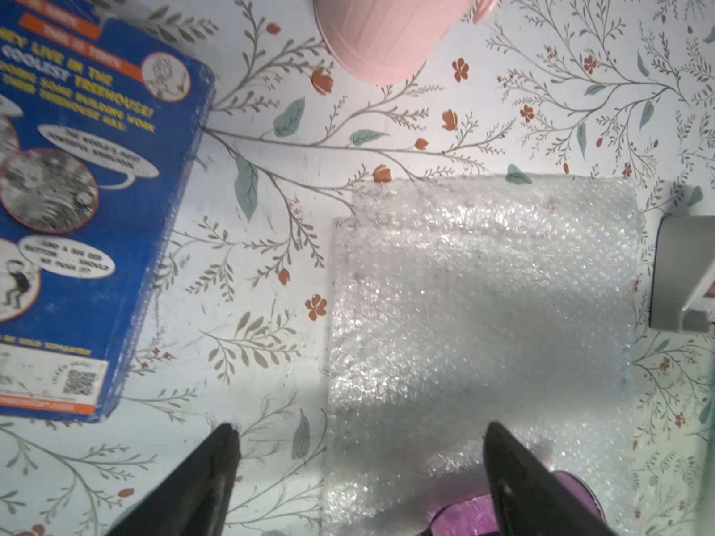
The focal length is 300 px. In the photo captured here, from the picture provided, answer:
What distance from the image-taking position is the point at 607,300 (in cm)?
30.7

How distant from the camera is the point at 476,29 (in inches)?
9.63

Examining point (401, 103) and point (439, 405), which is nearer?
point (401, 103)

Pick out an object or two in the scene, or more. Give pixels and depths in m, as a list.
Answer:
- blue book (44,208): 0.148 m
- grey tape dispenser (695,274): 0.301 m

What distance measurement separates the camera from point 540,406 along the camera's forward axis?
0.948 ft

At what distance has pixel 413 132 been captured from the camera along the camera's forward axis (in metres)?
0.233

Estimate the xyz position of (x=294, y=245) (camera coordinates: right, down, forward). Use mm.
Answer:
(-44, -15, 212)

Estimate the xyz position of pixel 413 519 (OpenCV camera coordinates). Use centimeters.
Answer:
(4.7, 19.8, 25.3)

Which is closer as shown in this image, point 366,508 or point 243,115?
point 243,115

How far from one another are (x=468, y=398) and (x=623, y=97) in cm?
31.6

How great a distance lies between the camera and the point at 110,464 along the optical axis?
187 millimetres

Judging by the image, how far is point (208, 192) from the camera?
0.194m

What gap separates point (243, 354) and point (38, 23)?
190 millimetres

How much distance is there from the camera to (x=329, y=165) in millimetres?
215

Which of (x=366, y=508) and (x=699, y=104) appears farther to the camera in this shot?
(x=699, y=104)

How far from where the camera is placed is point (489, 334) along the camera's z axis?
26.5cm

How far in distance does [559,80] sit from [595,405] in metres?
0.303

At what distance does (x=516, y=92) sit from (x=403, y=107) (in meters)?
0.111
